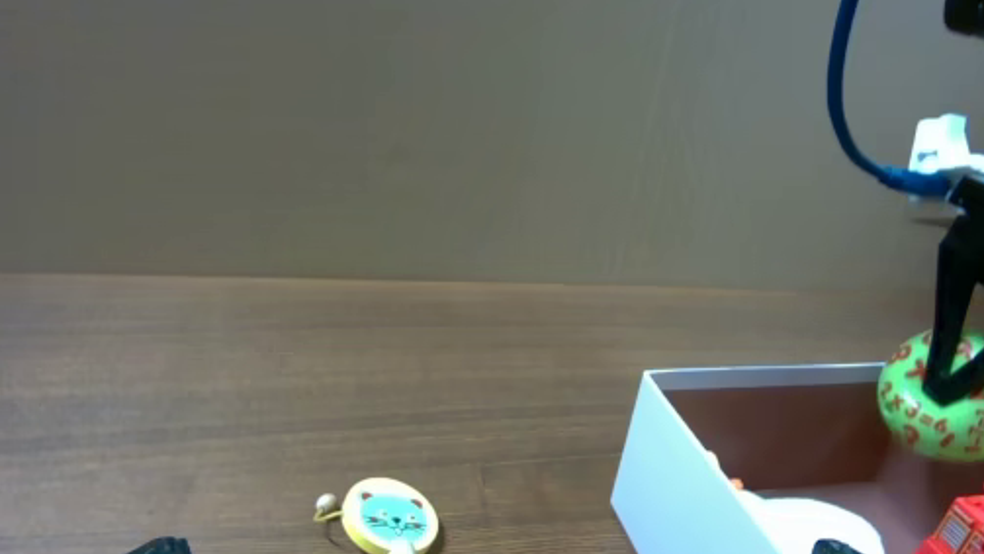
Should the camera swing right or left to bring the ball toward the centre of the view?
Right.
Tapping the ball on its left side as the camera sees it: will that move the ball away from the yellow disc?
Yes.
